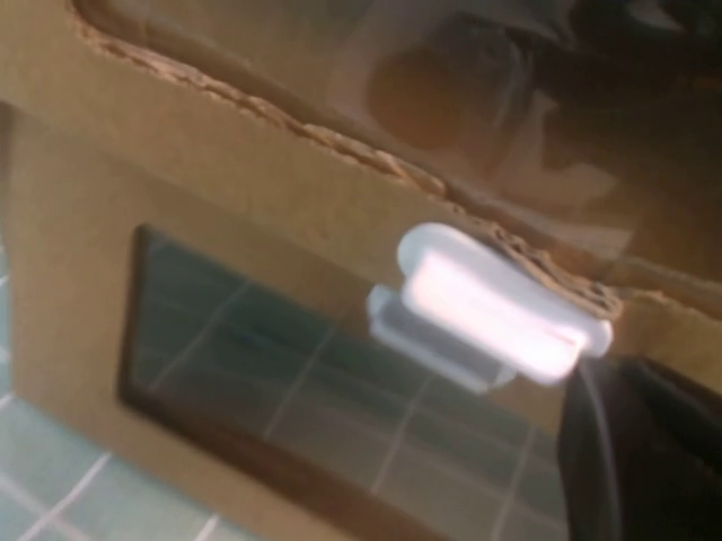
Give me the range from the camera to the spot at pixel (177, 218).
roughly 0.180 m
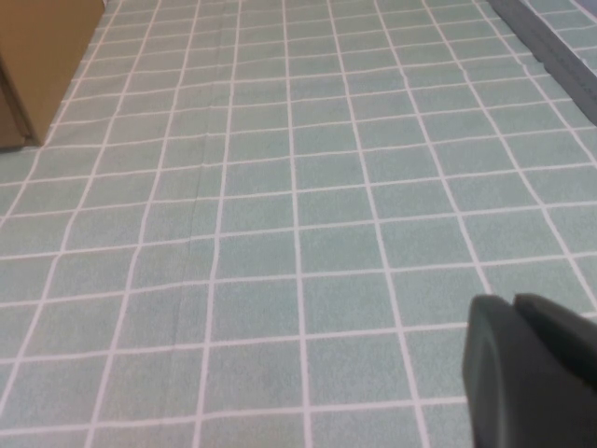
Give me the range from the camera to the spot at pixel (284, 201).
roughly 0.365 m
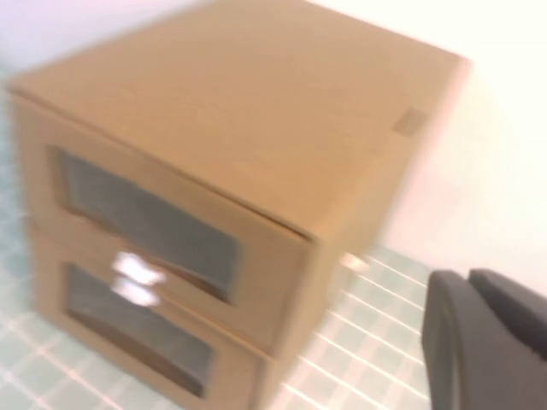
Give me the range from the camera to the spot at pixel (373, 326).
roughly 0.644 m
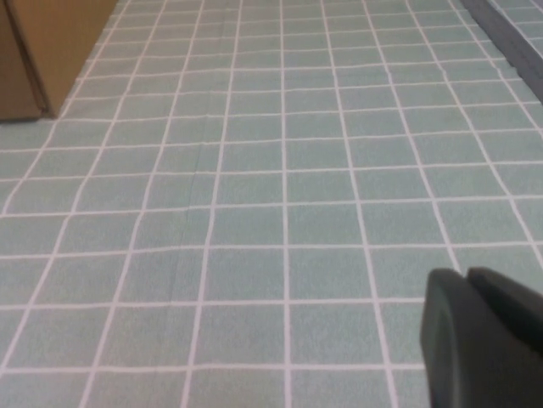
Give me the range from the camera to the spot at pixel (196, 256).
roughly 0.312 m
